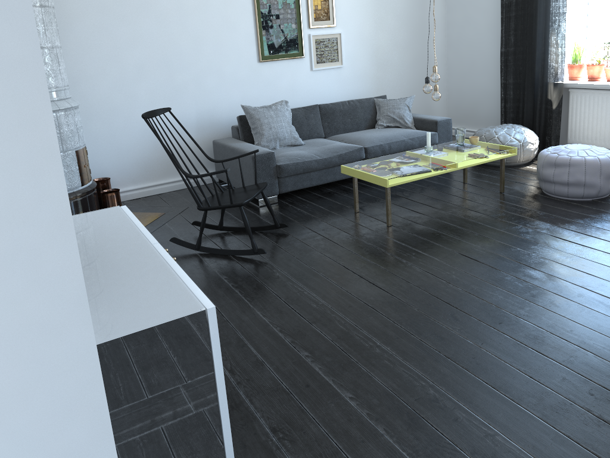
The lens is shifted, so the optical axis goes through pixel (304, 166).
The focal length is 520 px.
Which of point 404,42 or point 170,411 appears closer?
point 170,411

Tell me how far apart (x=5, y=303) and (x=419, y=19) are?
6685 millimetres

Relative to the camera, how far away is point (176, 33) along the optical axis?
5.18 metres

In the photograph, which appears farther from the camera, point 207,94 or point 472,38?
point 472,38

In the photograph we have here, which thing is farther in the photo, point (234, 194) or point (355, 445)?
point (234, 194)

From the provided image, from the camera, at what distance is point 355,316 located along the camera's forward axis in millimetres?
2749

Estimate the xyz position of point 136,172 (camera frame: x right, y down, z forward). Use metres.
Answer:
(-1.68, 0.06, 5.22)

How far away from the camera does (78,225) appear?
9.49 meters

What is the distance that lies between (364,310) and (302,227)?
1.37 meters

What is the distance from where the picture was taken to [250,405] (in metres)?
2.14

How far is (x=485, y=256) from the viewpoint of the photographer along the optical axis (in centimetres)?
333

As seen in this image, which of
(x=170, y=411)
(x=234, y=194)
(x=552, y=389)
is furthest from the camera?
(x=234, y=194)

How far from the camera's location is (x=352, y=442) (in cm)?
190

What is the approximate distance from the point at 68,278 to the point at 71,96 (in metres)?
4.71

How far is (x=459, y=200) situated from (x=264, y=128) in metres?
1.94

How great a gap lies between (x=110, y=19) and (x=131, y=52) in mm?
340

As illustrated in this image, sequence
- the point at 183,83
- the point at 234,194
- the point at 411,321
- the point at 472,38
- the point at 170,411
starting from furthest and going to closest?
the point at 472,38
the point at 183,83
the point at 234,194
the point at 411,321
the point at 170,411

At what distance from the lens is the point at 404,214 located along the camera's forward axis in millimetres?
4208

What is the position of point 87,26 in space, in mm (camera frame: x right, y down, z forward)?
(-1982, -1272, 4775)

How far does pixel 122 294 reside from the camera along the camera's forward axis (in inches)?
338

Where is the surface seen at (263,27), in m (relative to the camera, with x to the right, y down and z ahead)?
(-0.44, -1.49, 5.63)

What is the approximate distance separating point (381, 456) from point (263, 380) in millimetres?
647

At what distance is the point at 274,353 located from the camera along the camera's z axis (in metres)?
2.48
